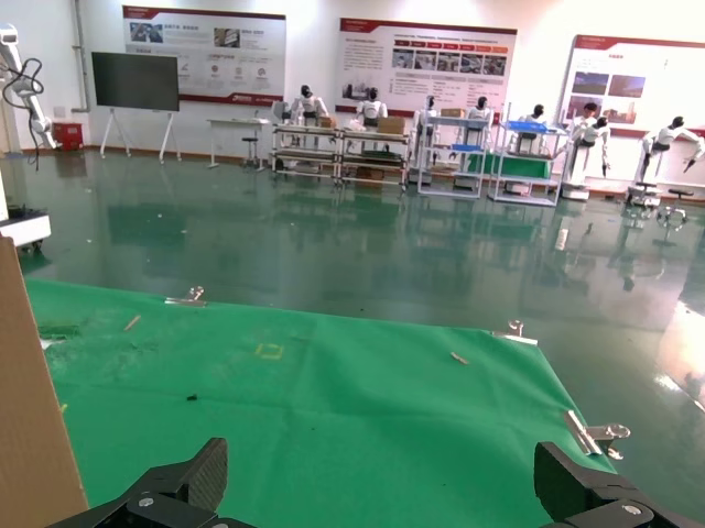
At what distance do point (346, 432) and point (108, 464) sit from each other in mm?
238

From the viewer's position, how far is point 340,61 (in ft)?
17.89

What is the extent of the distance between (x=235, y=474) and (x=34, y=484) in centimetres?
17.8

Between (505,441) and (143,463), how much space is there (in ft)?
1.26

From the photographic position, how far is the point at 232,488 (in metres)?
0.39

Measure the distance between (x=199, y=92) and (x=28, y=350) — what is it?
246.03 inches

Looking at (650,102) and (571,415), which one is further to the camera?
(650,102)

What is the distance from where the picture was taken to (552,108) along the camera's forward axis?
5.23m

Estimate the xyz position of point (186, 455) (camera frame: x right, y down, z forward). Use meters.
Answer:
(-0.168, 0.189, 0.427)

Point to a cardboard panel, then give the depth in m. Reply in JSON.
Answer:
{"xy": [33, 418], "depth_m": 0.262}

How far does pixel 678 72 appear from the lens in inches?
191.94

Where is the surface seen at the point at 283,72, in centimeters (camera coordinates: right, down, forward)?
(-92.1, -252.4, 555.5)

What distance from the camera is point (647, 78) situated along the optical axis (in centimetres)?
493.1

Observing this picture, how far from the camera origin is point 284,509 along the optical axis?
1.237 ft

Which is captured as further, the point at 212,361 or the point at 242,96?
the point at 242,96

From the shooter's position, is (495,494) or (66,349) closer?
(495,494)

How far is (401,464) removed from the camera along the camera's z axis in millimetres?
443

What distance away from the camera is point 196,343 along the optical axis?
2.088 feet
